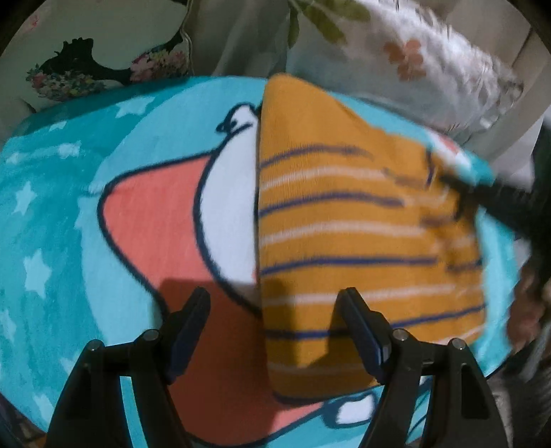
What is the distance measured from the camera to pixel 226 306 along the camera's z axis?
0.505ft

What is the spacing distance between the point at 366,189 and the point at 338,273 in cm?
6.4

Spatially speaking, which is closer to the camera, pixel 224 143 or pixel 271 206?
pixel 271 206

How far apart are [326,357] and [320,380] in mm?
15

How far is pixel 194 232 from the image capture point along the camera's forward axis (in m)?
0.17

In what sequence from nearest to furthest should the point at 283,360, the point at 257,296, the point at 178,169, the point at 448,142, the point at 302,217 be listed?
1. the point at 283,360
2. the point at 302,217
3. the point at 257,296
4. the point at 178,169
5. the point at 448,142

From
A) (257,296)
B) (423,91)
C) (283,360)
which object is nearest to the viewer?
(283,360)

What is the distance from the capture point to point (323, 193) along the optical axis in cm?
14.3

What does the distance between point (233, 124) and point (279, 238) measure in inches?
5.88

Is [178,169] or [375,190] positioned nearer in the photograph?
[375,190]

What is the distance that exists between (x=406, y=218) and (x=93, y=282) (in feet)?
0.88

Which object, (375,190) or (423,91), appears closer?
(375,190)

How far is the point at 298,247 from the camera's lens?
0.13 metres

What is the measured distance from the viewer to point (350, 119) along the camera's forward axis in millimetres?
198

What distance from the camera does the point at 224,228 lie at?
0.577ft

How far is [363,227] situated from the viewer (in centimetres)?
13.2

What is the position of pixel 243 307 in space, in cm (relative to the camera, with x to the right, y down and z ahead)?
(-2.4, 6.3, 15.6)

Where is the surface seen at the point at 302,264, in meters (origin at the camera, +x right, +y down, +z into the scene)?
(0.016, 0.024, 0.129)

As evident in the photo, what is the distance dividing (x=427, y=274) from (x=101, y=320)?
26.9cm

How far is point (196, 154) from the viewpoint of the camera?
199 mm

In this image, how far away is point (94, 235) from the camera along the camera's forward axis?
0.15 m

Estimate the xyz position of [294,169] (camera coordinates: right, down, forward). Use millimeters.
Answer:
(14, -39, 155)

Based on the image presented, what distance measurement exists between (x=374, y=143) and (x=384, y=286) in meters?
0.14
